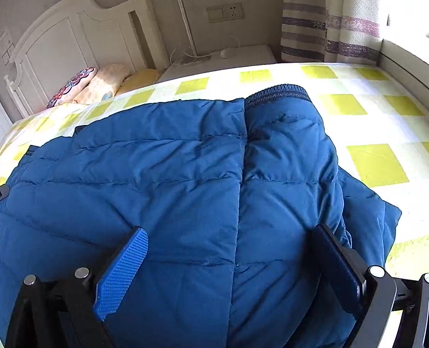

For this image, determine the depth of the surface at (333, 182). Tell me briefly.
Around 107 millimeters.
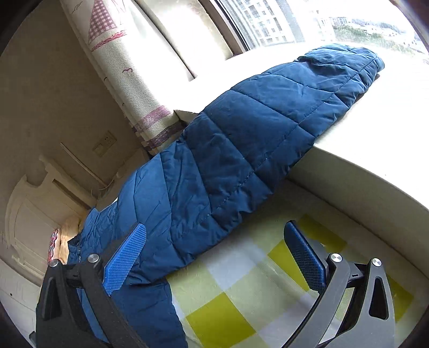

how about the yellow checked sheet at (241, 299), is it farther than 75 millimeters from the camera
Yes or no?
yes
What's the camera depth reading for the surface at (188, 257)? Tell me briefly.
Roughly 132 millimeters from the viewpoint.
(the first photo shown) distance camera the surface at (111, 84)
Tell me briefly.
898 millimeters from the camera.
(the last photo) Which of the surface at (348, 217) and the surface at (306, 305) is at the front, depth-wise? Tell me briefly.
The surface at (306, 305), by the look of it.
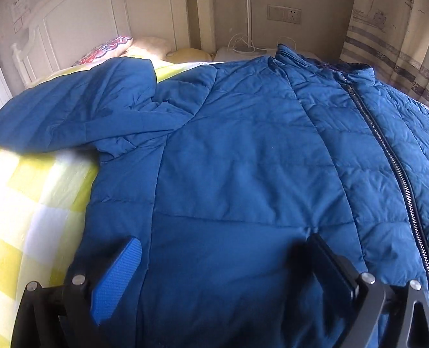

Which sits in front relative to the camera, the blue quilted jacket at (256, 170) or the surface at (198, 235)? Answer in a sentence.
The closer one is the surface at (198, 235).
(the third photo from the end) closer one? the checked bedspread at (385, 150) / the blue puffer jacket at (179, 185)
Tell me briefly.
The blue puffer jacket, it seems.
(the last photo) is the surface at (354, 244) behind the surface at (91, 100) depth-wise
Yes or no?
no
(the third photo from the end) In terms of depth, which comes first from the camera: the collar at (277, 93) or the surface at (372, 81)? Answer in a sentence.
The collar at (277, 93) is nearer the lens.
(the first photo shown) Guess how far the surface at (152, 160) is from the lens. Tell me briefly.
Roughly 148 millimeters from the viewpoint.
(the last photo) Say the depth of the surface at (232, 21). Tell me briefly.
782 millimeters.
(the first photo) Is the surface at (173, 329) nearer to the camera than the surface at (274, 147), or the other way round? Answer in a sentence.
The closer one is the surface at (173, 329).
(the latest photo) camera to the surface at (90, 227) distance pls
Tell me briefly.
109 millimeters.
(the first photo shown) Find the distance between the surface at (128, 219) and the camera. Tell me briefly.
Close to 123 millimeters.
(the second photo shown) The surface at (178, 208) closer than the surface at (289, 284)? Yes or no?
no
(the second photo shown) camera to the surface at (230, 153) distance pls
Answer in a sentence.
It's 145 millimeters away.
